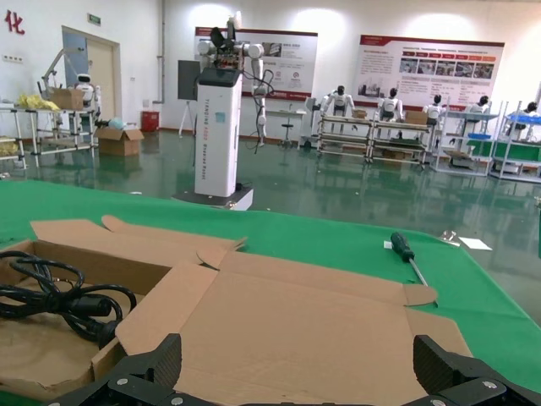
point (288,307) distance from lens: 0.4 m.
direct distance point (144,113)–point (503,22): 6.5 m.
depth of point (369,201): 3.7 m.
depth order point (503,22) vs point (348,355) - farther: Point (503,22).
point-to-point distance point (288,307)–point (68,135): 5.5 m.
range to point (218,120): 2.5 m.
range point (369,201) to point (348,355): 3.6 m.
